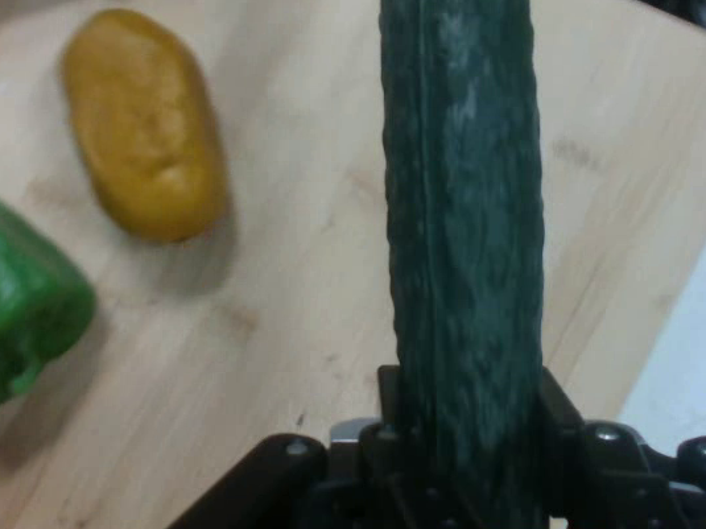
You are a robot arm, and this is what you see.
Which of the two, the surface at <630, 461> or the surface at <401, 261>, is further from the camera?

the surface at <401, 261>

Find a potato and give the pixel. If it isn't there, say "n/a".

<144, 124>

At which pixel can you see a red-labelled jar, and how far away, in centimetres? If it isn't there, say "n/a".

n/a

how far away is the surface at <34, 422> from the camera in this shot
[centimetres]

33.0 cm

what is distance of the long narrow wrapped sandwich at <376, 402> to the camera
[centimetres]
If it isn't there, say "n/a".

n/a

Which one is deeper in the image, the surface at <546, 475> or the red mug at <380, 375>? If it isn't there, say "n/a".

n/a

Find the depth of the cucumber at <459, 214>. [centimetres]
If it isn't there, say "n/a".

14.5 cm

